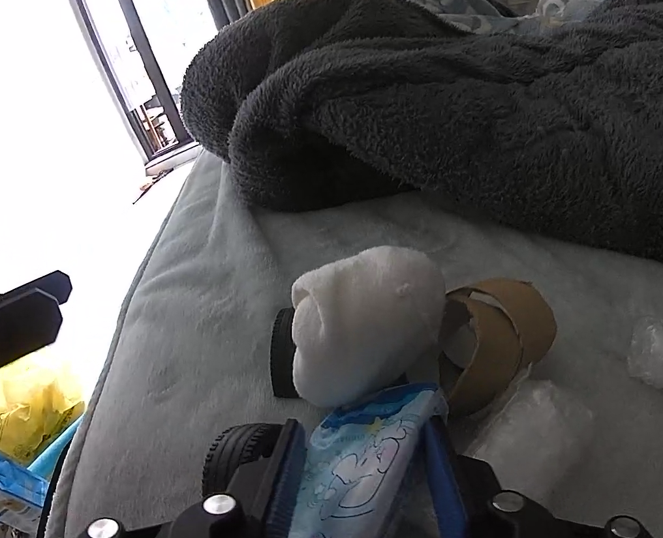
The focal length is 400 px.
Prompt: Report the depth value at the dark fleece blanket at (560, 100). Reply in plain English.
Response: The distance between the lens and the dark fleece blanket at (560, 100) is 22.0 cm.

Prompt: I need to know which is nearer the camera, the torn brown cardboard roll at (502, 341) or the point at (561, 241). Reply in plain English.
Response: Of the torn brown cardboard roll at (502, 341) and the point at (561, 241), the lower depth value goes to the torn brown cardboard roll at (502, 341).

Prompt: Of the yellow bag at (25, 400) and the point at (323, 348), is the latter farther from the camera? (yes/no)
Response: No.

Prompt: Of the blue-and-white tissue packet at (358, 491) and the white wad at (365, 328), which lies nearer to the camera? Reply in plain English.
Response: Of the blue-and-white tissue packet at (358, 491) and the white wad at (365, 328), the shallower in depth is the blue-and-white tissue packet.

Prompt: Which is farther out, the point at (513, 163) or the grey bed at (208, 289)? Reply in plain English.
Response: Looking at the point at (513, 163) and the grey bed at (208, 289), the one further back is the grey bed at (208, 289).

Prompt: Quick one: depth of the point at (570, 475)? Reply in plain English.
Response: The distance from the camera to the point at (570, 475) is 11.2 cm.

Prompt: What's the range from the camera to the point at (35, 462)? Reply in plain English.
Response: The point at (35, 462) appears at a camera distance of 67.5 cm.

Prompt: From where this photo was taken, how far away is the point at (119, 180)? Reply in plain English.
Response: Measured from the camera, the point at (119, 180) is 187.7 cm away.

